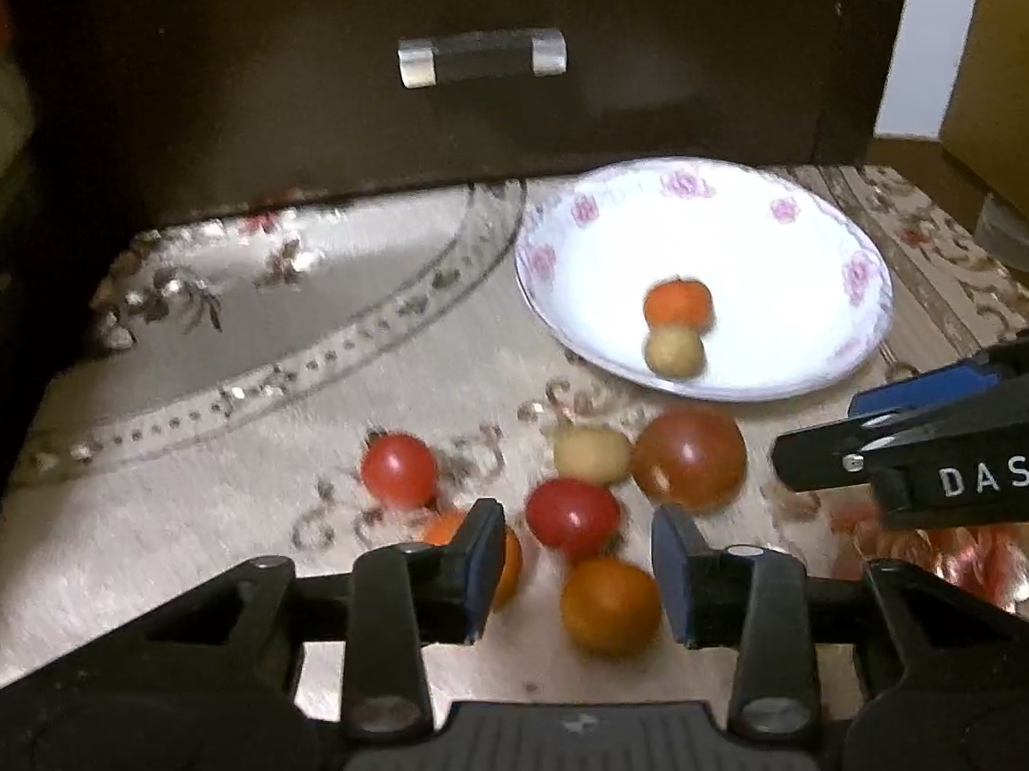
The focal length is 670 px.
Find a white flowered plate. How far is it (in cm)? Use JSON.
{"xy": [798, 281], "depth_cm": 33.0}
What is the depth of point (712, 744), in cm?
5.5
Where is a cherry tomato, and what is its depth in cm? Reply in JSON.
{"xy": [575, 518], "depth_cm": 21.8}
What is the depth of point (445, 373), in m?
0.293
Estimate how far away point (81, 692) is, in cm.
5.1
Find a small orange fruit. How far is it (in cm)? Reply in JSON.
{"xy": [674, 301], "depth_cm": 28.4}
